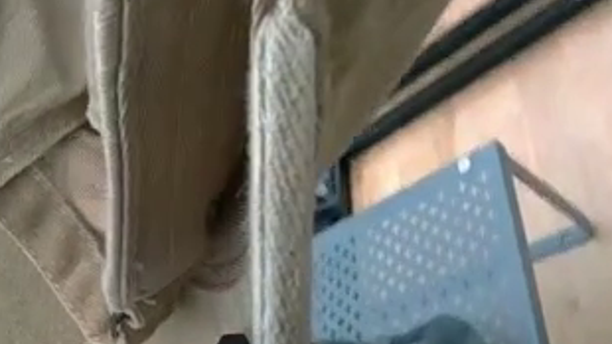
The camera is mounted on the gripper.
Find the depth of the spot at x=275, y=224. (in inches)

2.7

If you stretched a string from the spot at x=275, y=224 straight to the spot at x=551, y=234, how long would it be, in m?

0.526

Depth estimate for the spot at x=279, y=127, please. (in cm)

6.8

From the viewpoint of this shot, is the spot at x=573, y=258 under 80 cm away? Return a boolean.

True

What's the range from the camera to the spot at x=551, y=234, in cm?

55.4

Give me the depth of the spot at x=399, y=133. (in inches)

29.4

